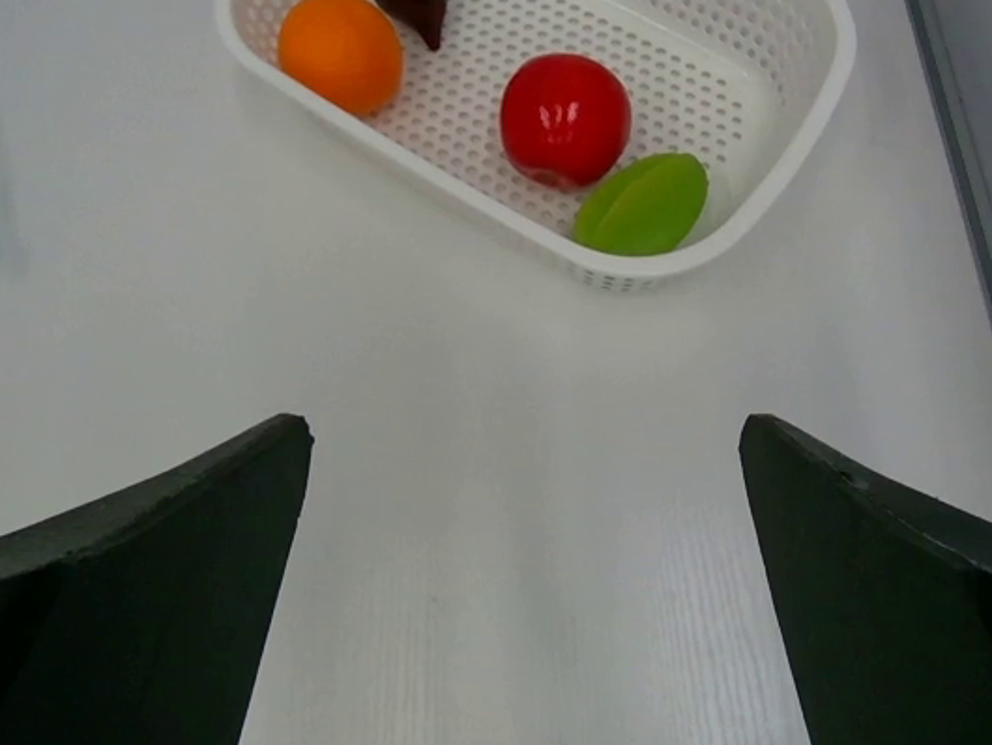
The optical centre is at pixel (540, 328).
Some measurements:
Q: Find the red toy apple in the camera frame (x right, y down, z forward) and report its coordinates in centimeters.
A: 1.3, -12.2, 41.2
